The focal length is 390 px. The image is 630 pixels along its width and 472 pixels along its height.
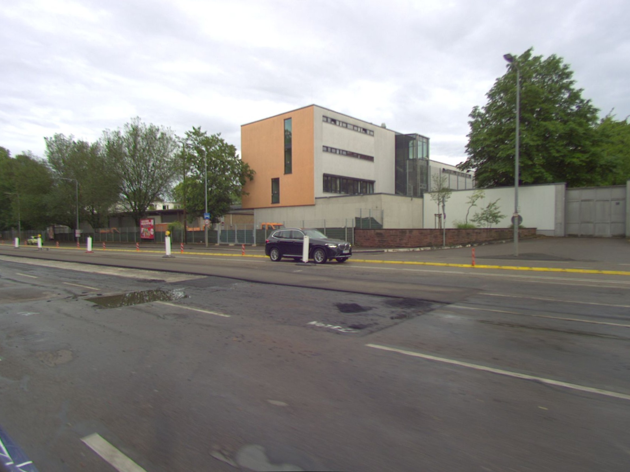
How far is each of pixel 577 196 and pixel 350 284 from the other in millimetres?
29995

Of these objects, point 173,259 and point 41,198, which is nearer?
point 173,259

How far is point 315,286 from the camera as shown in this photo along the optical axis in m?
11.4

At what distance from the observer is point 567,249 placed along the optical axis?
82.4ft

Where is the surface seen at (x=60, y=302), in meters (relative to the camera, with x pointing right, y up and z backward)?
(-6.23, -1.58, -9.44)

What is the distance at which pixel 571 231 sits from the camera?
3321 cm

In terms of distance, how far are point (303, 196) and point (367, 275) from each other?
28.8m

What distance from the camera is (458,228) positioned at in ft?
103

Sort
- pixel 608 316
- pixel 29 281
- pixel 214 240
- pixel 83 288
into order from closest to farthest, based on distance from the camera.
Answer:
pixel 608 316 → pixel 83 288 → pixel 29 281 → pixel 214 240

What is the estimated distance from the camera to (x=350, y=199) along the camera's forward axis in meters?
37.8

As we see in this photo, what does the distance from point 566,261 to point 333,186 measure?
27.8 m

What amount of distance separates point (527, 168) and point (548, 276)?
86.6 ft

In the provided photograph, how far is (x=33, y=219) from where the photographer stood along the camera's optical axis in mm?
72249

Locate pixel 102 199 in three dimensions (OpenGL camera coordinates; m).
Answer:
(-34.89, 5.76, -63.31)

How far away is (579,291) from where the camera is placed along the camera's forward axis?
30.6 ft

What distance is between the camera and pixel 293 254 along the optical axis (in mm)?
18787

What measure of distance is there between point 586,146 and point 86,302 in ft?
131

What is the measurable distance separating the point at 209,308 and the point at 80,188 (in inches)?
1382

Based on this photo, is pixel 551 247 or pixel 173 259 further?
pixel 551 247

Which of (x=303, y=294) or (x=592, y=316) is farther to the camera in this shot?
(x=303, y=294)

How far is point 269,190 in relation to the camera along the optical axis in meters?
45.3

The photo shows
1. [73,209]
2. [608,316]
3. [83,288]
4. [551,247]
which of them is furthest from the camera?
[73,209]

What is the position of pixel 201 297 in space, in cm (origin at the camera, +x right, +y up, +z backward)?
(-293, -153, -1002)
